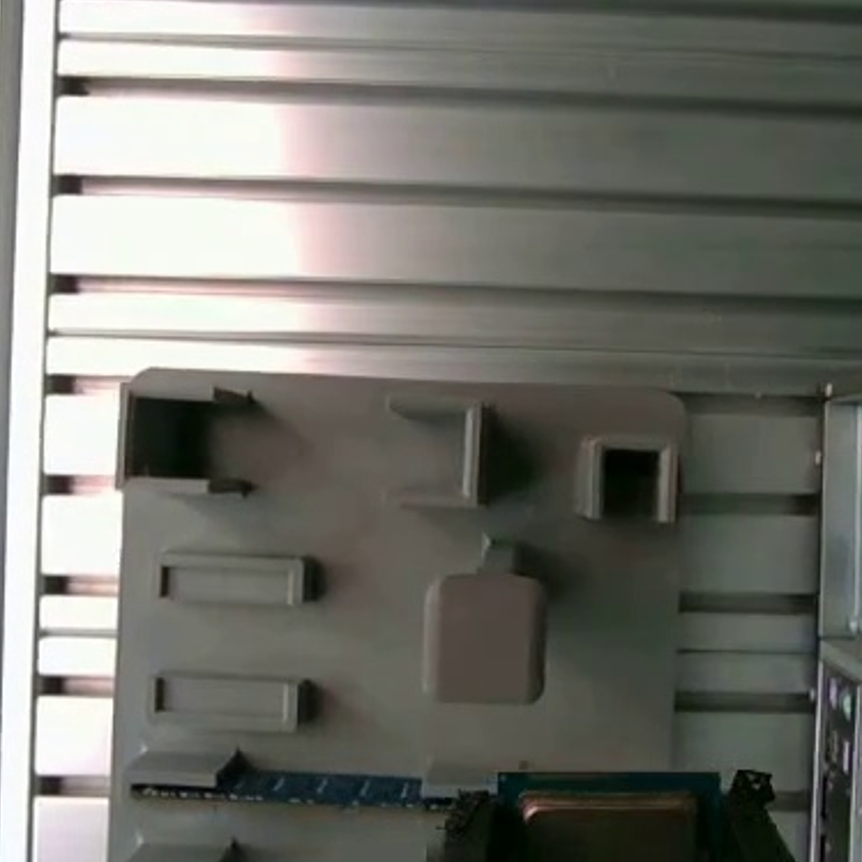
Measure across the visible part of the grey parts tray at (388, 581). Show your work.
Actual size ≈ 21.6 cm
Edge pixels: (122, 636), (674, 653)
Size in pixels = √((674 − 122)² + (653 − 636)²) = 552 px
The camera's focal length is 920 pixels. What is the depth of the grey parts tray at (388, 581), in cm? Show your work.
Depth = focal length × actual size ÷ size in pixels = 920 × 21.6 ÷ 552 = 36.0 cm
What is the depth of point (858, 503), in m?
0.35
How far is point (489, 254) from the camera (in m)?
0.36
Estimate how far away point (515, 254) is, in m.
0.36
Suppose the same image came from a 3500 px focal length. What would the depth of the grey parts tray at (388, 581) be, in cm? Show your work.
Depth = focal length × actual size ÷ size in pixels = 3500 × 21.6 ÷ 552 = 137.0 cm
